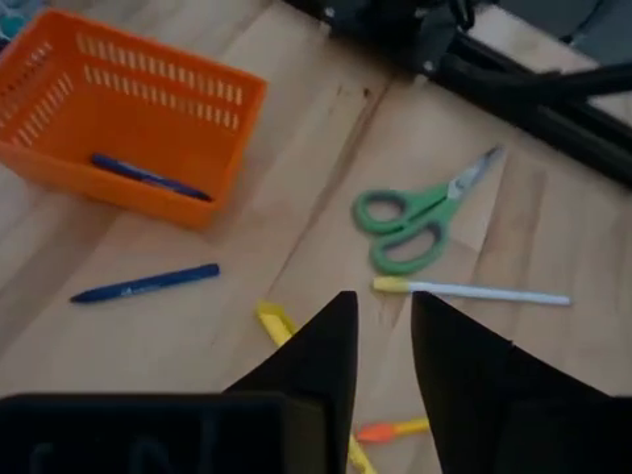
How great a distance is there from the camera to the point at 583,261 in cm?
37.2

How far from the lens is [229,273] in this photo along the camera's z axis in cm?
29.9

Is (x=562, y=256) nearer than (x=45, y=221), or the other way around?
(x=45, y=221)

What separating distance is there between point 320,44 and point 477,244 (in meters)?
0.247

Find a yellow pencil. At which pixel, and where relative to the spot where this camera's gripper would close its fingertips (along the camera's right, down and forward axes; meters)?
[274, 320], offset (-0.046, 0.035, 0.174)

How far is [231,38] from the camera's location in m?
0.399

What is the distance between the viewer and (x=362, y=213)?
33.5 cm

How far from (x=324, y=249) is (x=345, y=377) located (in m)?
0.245

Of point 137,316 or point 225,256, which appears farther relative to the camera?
point 225,256

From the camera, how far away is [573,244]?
1.241ft

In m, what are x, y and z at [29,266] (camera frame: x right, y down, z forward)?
(-0.176, 0.018, 0.275)

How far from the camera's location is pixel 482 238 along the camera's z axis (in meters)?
0.358

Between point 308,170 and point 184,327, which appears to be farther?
point 308,170

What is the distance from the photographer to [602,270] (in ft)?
1.220

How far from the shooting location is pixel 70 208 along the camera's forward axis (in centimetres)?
29.7

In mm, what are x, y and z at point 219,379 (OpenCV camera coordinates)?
(-59, 88, 267)

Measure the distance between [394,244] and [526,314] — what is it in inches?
4.84

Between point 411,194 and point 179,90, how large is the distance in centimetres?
19.7
